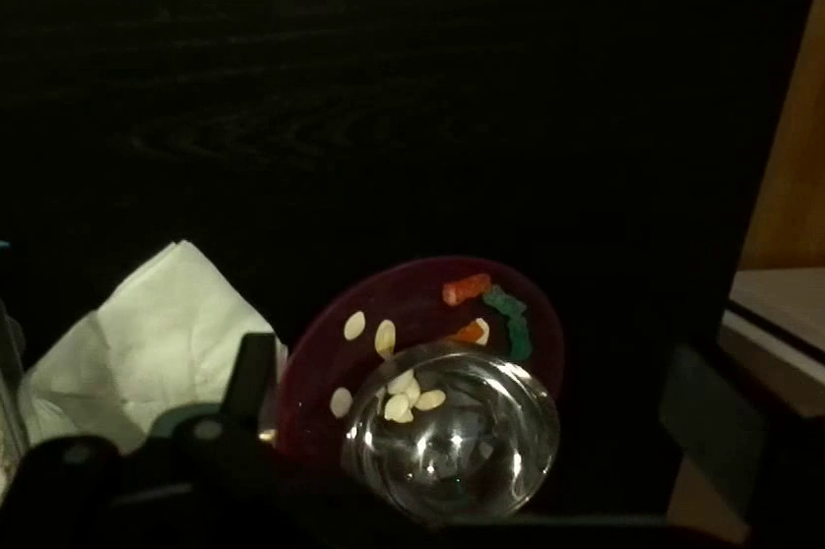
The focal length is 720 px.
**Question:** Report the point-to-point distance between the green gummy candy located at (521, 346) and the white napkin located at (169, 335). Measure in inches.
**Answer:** 8.5 inches

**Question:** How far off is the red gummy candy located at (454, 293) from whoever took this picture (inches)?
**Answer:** 16.4 inches

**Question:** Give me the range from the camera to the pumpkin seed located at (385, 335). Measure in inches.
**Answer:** 16.5 inches

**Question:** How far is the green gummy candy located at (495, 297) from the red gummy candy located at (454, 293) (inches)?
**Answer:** 1.1 inches

